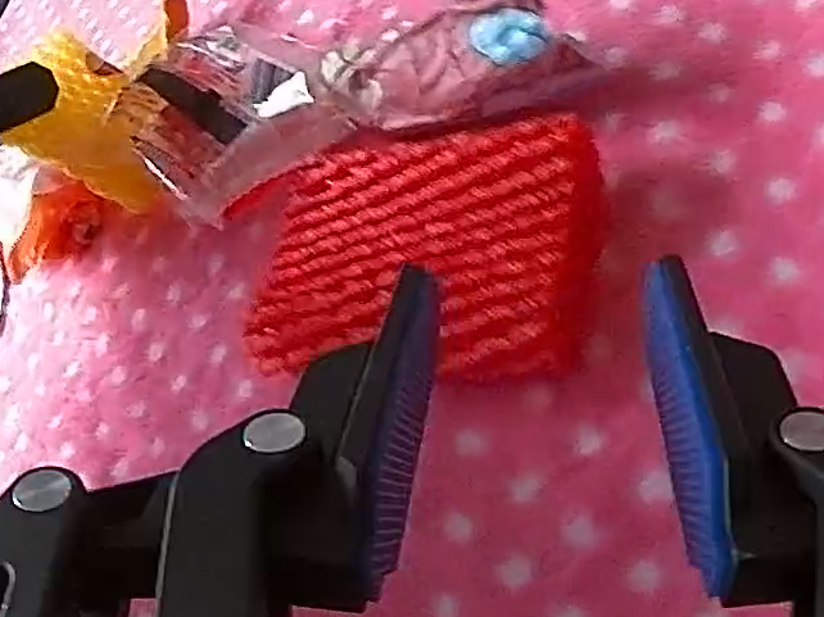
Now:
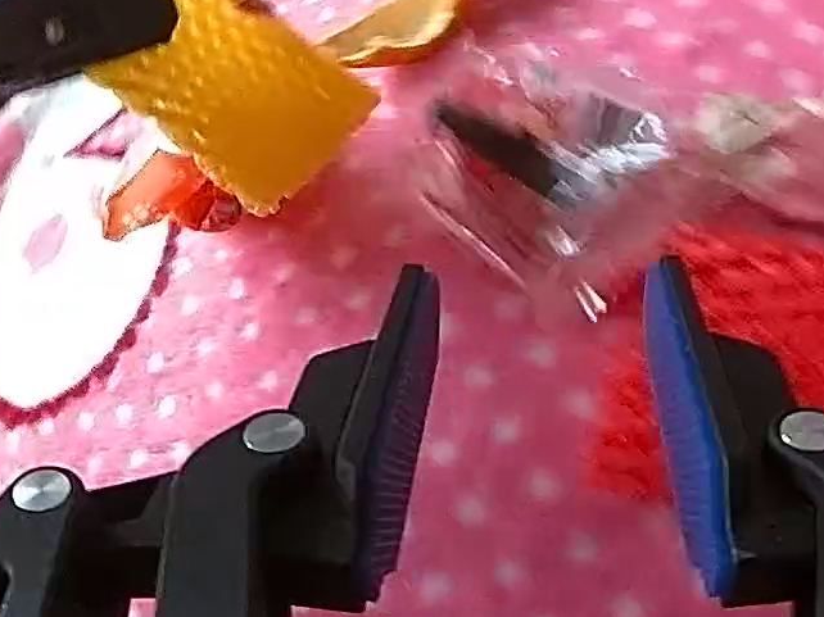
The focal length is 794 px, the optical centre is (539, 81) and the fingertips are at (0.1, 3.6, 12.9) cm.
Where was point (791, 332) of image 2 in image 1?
[373, 215]
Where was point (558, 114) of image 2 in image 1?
[237, 76]
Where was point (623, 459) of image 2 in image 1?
[261, 342]
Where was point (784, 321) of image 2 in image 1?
[369, 208]
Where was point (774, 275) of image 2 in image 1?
[362, 175]
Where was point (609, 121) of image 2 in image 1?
[269, 78]
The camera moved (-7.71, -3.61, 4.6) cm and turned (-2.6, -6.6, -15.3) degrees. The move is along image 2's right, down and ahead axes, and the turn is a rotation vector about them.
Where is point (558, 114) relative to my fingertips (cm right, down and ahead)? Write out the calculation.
Same point in image 1: (237, 76)
Lens distortion: too large to triangulate
Depth by eye: about 20.6 cm
Right of the camera = (x - centre x) * depth / focal length = (558 - 539) * 20.6 / 794 = 0.5 cm
Down from the camera = (y - centre y) * depth / focal length = (114 - 81) * 20.6 / 794 = 0.9 cm
Offset = (right, down, depth) - fingertips = (0.5, 0.9, 20.6) - (0.1, 3.6, 12.9) = (0.4, -2.7, 7.7) cm
If I closed now, would that point be between the fingertips? no
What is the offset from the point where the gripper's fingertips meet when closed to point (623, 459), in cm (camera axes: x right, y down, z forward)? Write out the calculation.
Same point in image 1: (261, 342)
Lens distortion: too large to triangulate
Depth by eye: about 14.5 cm
Right of the camera: about 1.7 cm
Down from the camera: about 7.6 cm
Offset = (right, down, depth) - fingertips = (1.7, 7.6, 14.5) - (0.1, 3.6, 12.9) = (1.6, 4.0, 1.6) cm
If I closed now, would that point be between the fingertips? no
